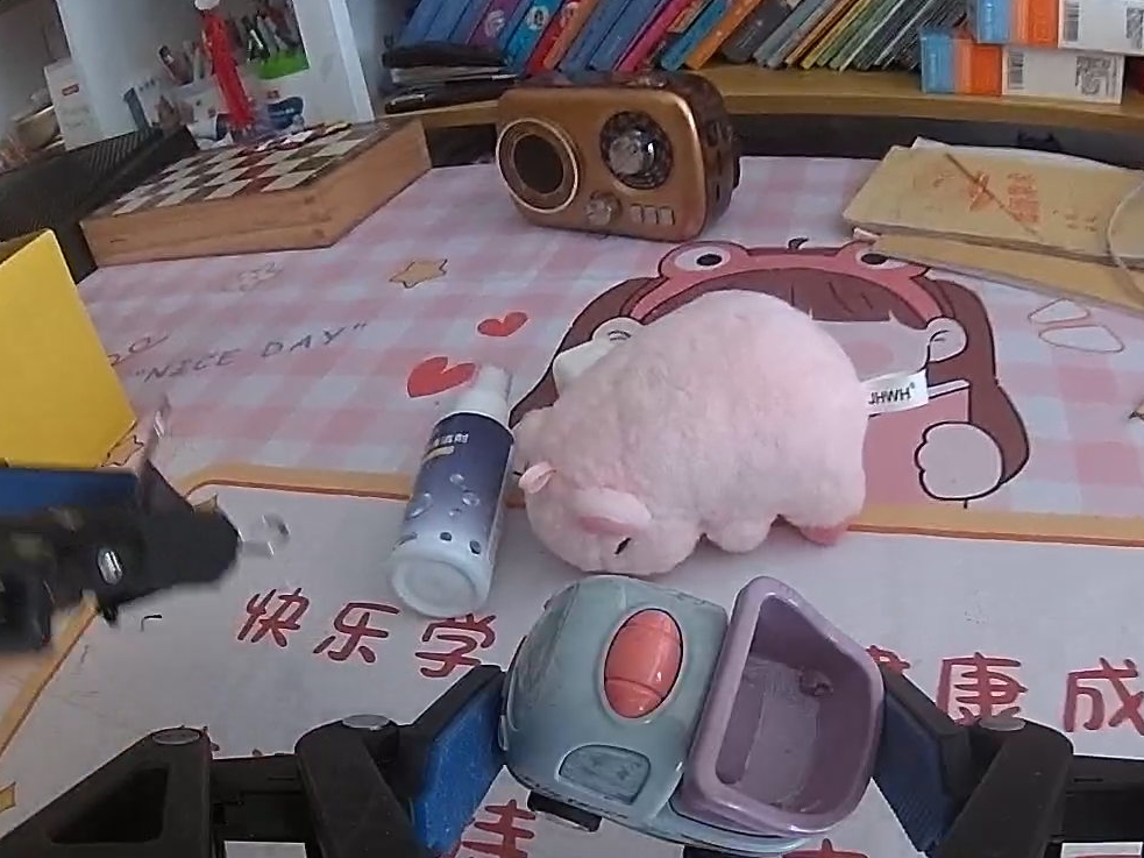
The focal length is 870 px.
Prompt: which is wider irl, the pink plush toy or the toy car?
Response: pink plush toy

Prompt: To reach where the toy car sits, must the pink plush toy move closer to the camera or farther from the camera?
Response: closer

Prompt: Judging by the image, which way, down or up, should the pink plush toy go to reach the toy car?
Response: down

